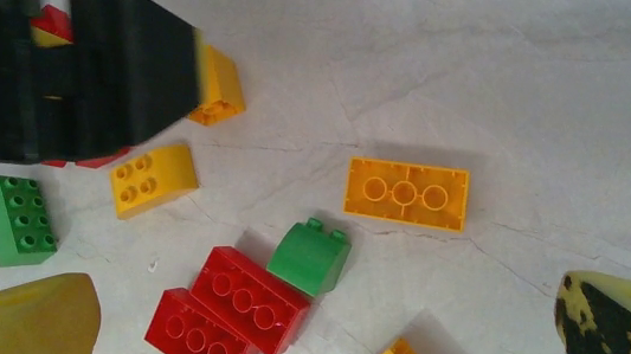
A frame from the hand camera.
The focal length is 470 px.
If a wiper moved leftward across the whole photo, which would it pass later, the green lego at pixel [309, 257] or the green brick at pixel [14, 206]?
A. the green lego
B. the green brick
=> B.
If a cloth is pulled across the picture starting from the right edge, which gets covered first: the green brick at pixel [14, 206] or the green lego at pixel [309, 257]?
A. the green lego
B. the green brick
=> A.
